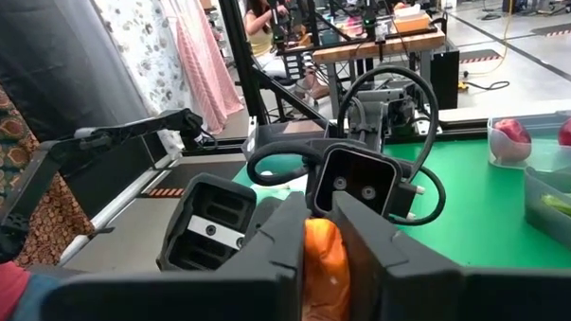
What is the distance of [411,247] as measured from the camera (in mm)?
67

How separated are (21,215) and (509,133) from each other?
862mm

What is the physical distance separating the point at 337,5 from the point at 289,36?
2.119 ft

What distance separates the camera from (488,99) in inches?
114.99

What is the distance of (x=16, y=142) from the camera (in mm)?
1784

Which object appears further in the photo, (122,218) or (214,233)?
(122,218)

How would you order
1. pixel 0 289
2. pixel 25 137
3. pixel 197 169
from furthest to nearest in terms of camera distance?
pixel 197 169 → pixel 25 137 → pixel 0 289

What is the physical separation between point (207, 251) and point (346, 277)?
126 millimetres

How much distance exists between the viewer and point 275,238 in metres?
0.071

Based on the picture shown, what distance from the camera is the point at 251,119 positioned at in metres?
0.842

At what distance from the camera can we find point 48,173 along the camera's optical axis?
1.766 ft

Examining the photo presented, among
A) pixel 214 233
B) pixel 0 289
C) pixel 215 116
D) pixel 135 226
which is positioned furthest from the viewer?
pixel 215 116

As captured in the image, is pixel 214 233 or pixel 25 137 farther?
pixel 25 137

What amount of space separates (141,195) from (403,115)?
256.0 centimetres

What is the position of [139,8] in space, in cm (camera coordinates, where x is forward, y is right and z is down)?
(291.1, -139.9, -145.4)

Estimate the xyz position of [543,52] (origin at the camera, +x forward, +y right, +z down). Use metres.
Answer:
(3.695, 3.109, -1.302)

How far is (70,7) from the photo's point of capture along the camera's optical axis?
7.335 feet

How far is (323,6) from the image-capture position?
2.709 m

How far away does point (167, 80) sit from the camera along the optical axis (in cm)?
321.8

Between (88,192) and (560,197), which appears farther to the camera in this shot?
(88,192)

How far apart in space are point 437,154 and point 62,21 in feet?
8.629

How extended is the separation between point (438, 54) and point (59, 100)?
2.906 m

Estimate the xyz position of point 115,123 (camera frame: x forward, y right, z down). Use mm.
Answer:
(2550, -1416, -308)
